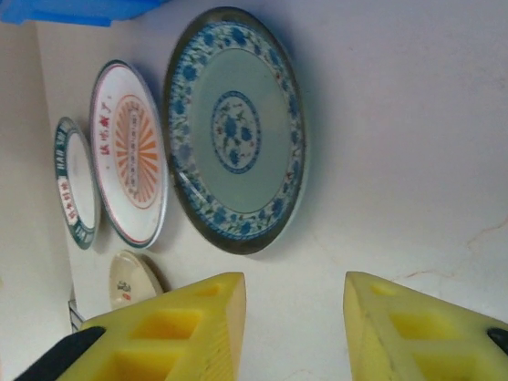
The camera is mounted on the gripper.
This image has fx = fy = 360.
Sideways, where's the pink-striped plate located at (132,153) compared to the fingertips (meters)? No need to be exact. Just the number. Use signs: + is right. -0.16
0.54 metres forward along the gripper axis — would that still leave it short of the cream plate located at (138,280)? Reply YES or NO. NO
Compared with the jaws, is the cream plate located at (138,280) on the left or the right? left
How far left or right of the fingertips is the dark teal patterned plate located at (239,130) (meters)? No need to be exact. Just the number. Count right as positive. -0.04
Suppose you drive the end effector forward by 0.4 metres. Would you still come up short of the pink-striped plate located at (132,153)? Reply YES or NO. NO
